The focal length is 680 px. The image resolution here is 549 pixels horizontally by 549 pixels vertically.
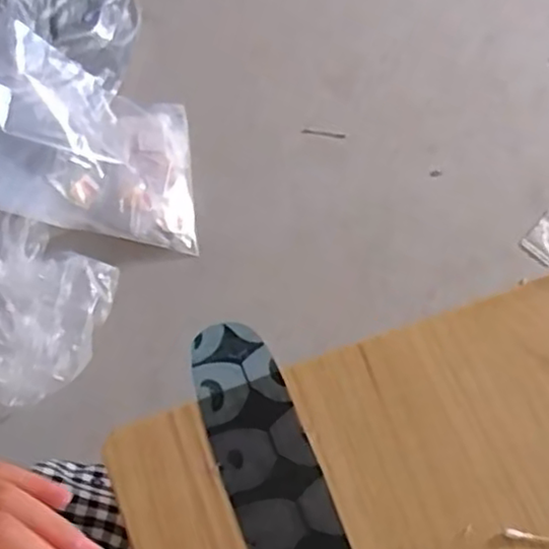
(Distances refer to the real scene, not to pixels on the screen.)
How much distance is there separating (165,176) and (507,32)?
2.211 feet

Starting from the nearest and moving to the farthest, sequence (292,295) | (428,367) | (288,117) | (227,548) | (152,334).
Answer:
1. (227,548)
2. (428,367)
3. (152,334)
4. (292,295)
5. (288,117)

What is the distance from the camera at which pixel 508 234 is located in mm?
1116

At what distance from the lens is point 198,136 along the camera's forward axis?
1153 mm

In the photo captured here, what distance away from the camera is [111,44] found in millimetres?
1075

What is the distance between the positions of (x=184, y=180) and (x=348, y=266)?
0.946ft

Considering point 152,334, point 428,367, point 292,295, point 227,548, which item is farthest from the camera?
point 292,295

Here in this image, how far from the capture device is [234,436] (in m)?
0.433

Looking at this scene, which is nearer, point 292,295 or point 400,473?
point 400,473

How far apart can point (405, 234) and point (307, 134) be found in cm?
24.2

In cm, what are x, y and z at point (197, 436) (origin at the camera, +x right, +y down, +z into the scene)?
(-5.0, 10.4, 43.0)

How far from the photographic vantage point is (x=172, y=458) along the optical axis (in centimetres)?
42.4

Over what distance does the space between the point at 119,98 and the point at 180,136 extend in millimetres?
116

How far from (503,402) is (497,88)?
34.57 inches

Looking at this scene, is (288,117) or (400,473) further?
(288,117)

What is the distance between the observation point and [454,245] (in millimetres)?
1076

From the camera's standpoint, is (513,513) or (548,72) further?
(548,72)

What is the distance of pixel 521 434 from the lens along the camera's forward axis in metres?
0.460

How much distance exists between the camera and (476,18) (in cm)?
124.8

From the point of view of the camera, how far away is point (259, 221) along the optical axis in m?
1.091

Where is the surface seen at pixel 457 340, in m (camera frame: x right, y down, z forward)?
(0.129, 0.047, 0.483)

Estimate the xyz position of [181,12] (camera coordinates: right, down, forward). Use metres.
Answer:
(-0.173, -0.482, 1.289)

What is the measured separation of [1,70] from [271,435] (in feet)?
2.348
